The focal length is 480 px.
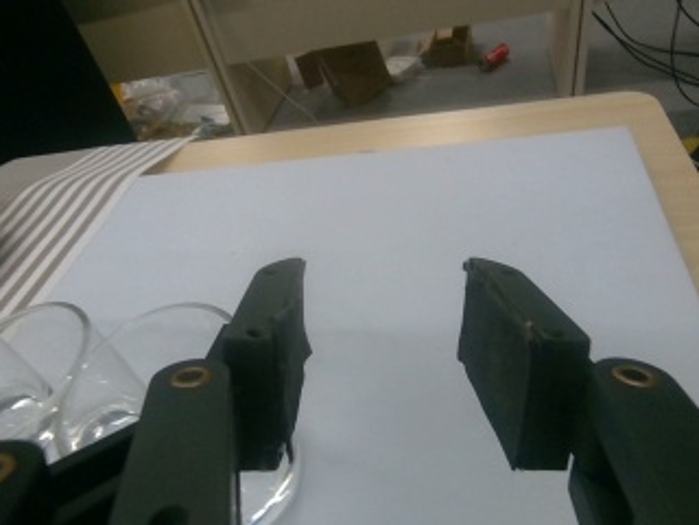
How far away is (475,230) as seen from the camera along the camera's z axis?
31.3cm

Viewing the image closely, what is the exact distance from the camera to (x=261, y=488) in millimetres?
213

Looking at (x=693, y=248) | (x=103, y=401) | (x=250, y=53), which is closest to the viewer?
(x=103, y=401)

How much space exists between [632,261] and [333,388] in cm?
18.2

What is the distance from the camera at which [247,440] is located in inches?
3.01

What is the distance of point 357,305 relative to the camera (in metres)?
0.29

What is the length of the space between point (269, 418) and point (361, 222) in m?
0.28

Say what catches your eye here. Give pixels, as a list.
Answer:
- glasses (44, 383)

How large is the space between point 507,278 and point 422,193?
27.0cm

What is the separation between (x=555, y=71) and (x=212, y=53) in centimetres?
125.0

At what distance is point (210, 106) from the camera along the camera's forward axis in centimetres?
215.0

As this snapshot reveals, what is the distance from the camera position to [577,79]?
155.2cm

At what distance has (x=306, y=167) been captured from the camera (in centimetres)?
41.6

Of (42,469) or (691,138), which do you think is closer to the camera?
(42,469)

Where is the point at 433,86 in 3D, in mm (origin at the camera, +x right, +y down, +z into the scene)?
(347, -727, 1965)

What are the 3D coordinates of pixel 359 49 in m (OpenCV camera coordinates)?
(0.038, -0.829, 1.844)

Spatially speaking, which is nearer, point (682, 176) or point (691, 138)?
point (682, 176)

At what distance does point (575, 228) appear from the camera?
0.967 feet
